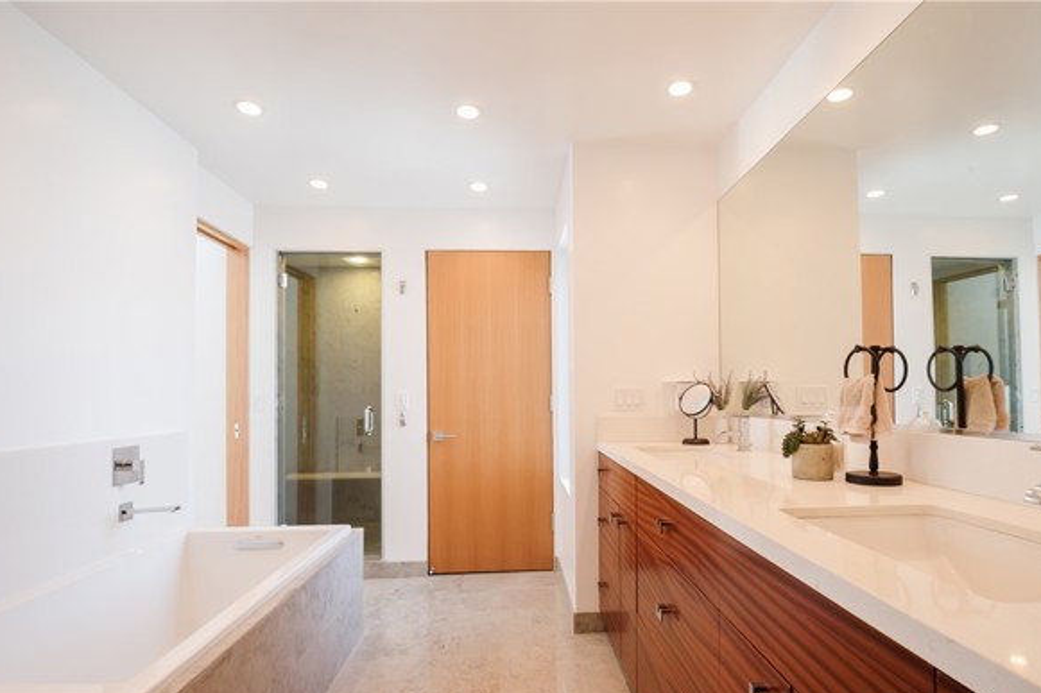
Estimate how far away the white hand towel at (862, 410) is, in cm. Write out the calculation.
Endpoints: (865, 374), (865, 440)
Real size ~ 17.6 cm
Size in the image = 440 - 374 = 66 px
Focal length ~ 530 px
Distance = focal length * real size / size in the image = 530 * 17.6 / 66 = 141.3 cm
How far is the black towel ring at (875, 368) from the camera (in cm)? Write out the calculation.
Endpoints: (843, 368), (908, 368)
Real size ~ 18.0 cm
Size in the image = 908 - 843 = 65 px
Distance = focal length * real size / size in the image = 530 * 18.0 / 65 = 146.8 cm
